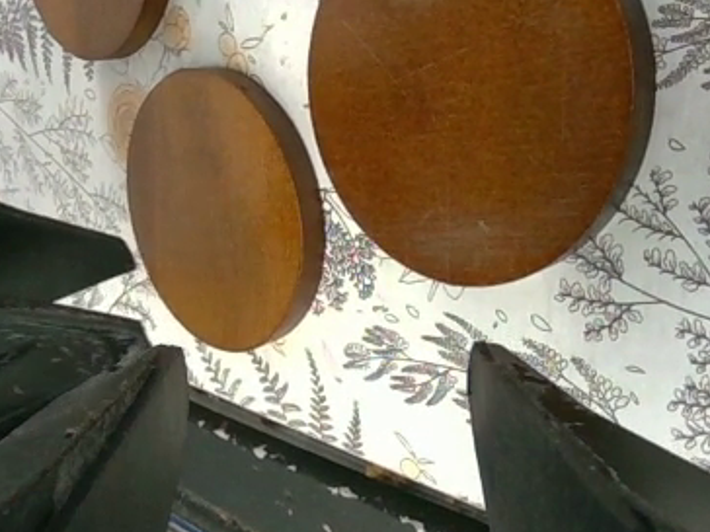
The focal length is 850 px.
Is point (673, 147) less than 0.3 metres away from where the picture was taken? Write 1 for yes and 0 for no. 1
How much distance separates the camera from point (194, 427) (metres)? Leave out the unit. 0.386
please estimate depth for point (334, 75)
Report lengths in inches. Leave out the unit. 10.2
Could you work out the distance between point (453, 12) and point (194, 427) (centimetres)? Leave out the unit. 23.8
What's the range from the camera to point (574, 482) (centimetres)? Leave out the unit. 8.7
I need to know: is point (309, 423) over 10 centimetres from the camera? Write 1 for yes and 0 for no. 1
